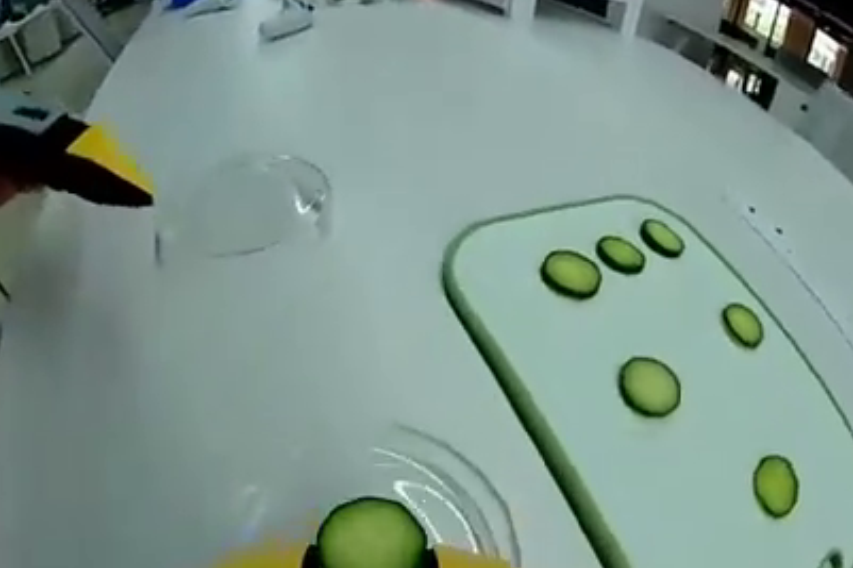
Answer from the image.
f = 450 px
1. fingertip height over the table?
To bring its tips level with the table, the hand must descend 0.029 m.
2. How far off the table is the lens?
The camera is 0.163 m above the table.
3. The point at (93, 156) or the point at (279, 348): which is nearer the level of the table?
Of the point at (93, 156) and the point at (279, 348), the point at (279, 348) is lower.
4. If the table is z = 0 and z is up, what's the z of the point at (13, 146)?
Relative to the table, the height of the point at (13, 146) is 0.103 m.
